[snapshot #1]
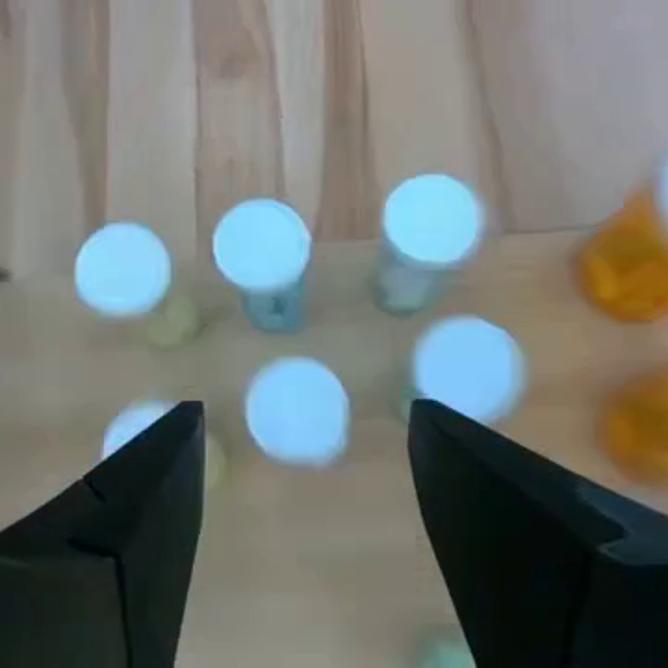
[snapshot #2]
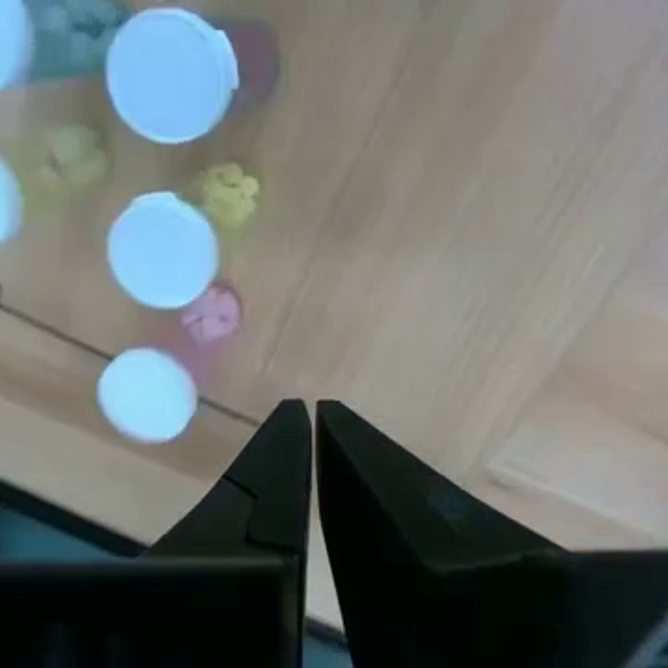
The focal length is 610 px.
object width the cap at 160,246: 2.7 cm
